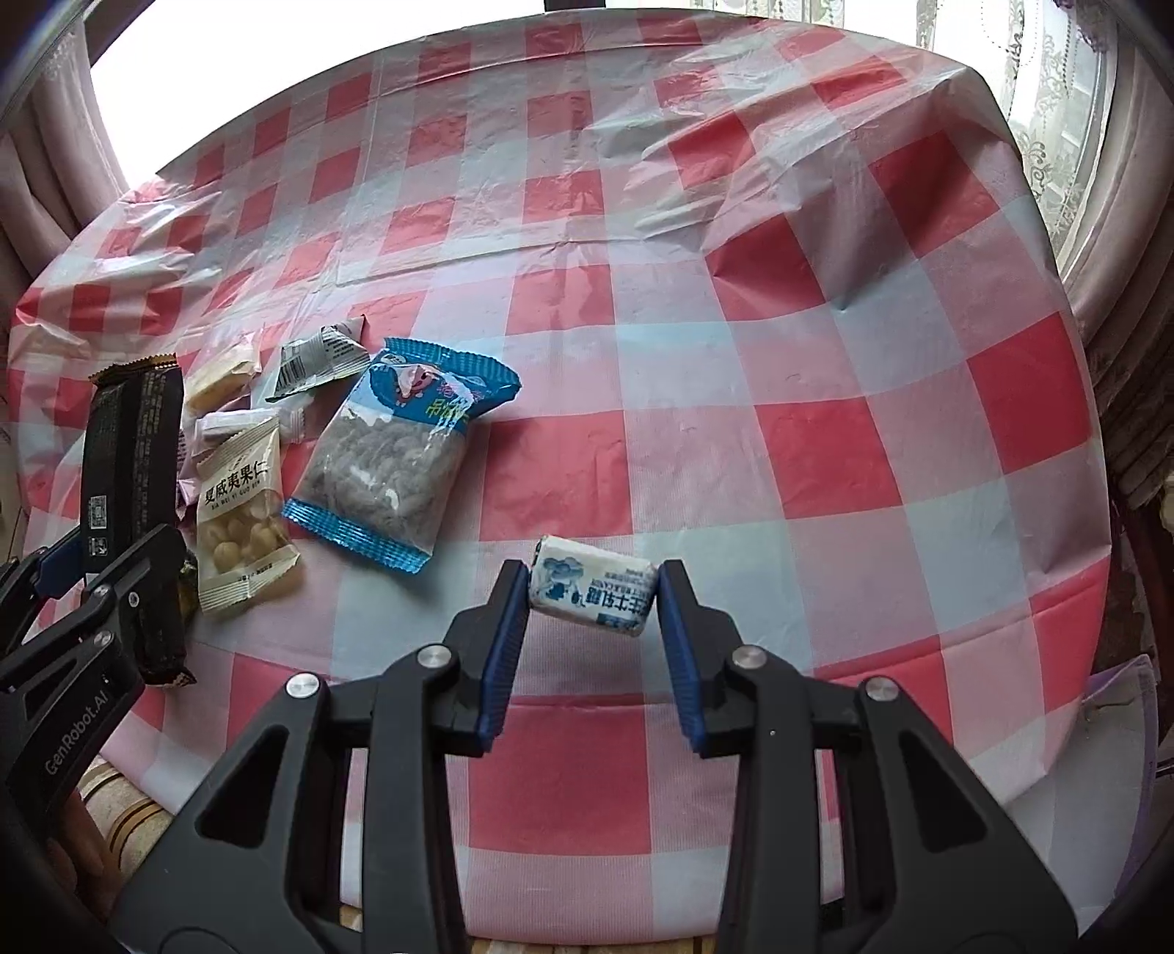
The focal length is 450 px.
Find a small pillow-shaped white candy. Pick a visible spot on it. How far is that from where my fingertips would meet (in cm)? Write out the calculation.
Where the fingertips would meet: pixel (598, 581), depth ≈ 12.9 cm
Small pillow-shaped white candy: pixel (593, 593), depth ≈ 11.5 cm
Ahead = object depth − fingertip depth = 11.5 − 12.9 = -1.4 cm
Right of the fingertips ≈ -0.1 cm
Down from the fingertips ≈ -0.1 cm
Straight-line distance = √(ahead² + right² + down²) = √((-1.4)² + (-0.1)² + (-0.1)²) = 1.4 cm
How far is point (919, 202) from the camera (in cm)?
15.1
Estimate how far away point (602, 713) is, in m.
0.123
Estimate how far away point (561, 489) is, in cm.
16.9
